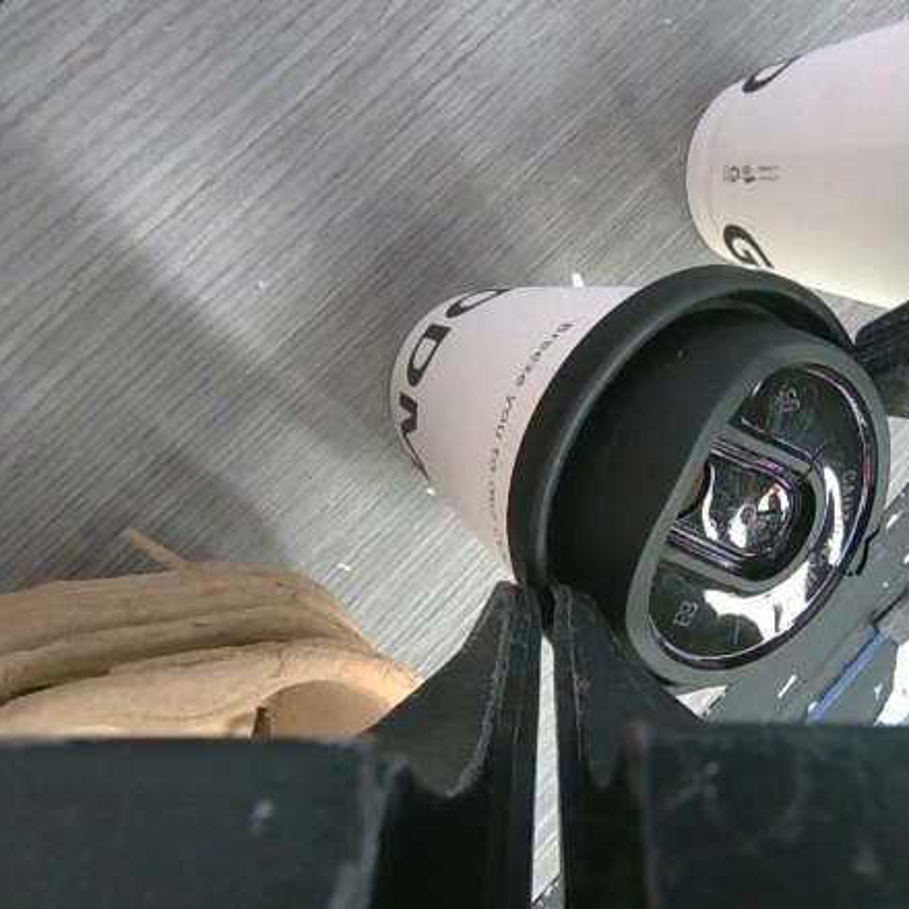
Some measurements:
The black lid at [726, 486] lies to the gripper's right.
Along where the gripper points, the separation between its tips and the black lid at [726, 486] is 17 mm.
